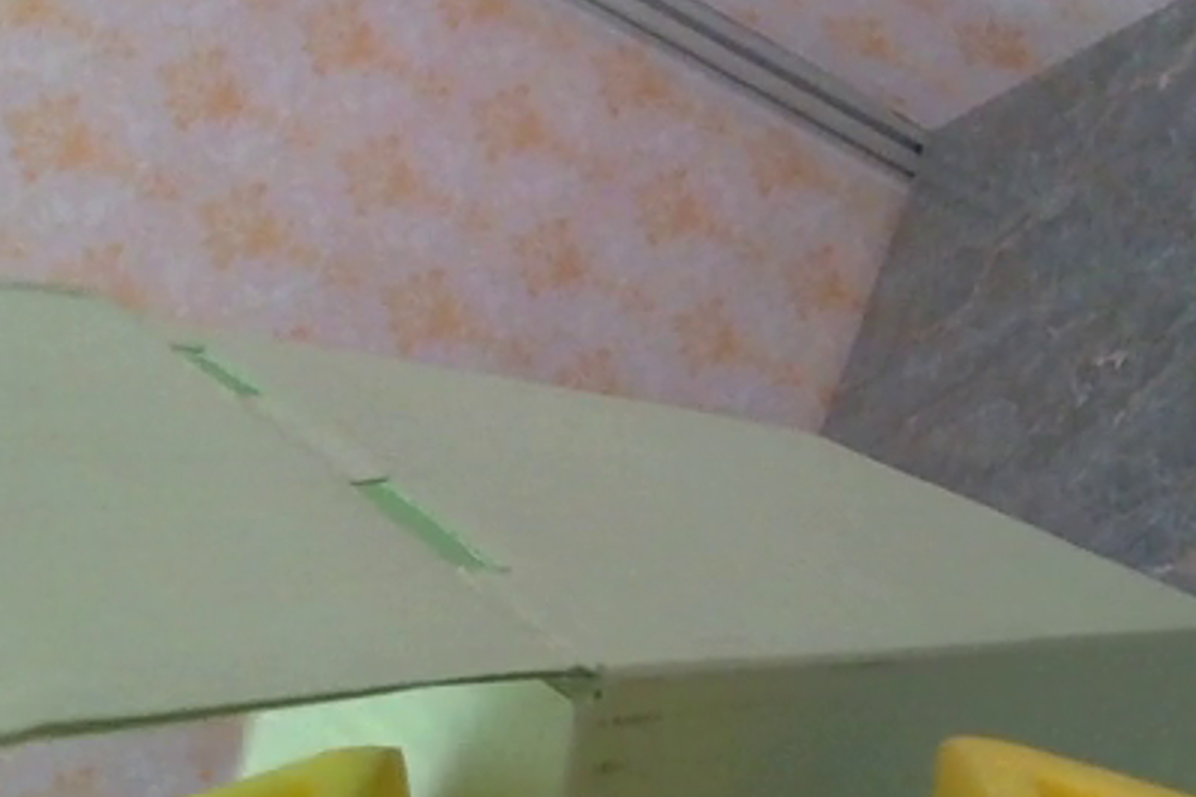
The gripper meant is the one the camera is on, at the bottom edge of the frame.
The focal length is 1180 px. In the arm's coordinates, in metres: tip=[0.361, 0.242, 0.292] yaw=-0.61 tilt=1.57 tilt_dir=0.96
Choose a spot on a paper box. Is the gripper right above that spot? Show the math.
Paper box: pixel (666, 648)
Spot straight below the gripper: (667, 793)
Gap right in the image ≈ 0.010 m
Gap up in the image ≈ 0.003 m
Image right, in the arm's axes = (cos(yaw), sin(yaw)) = (cos(-0.61), sin(-0.61)) = (0.820, -0.573)
Image up, in the arm's axes = (-sin(yaw), cos(yaw)) = (0.573, 0.820)
Move = gap right × image right + gap up × image up = 0.010 × (0.820, -0.573) + 0.003 × (0.573, 0.820) = (0.010, -0.003) m
Target = tip + move = (0.361, 0.242) + (0.010, -0.003) = (0.371, 0.239) m
Length of the move = √(0.010² + (-0.003)²) = 0.010 m
Lined up (within 0.02 m)? 0.010 < 0.02, so yes
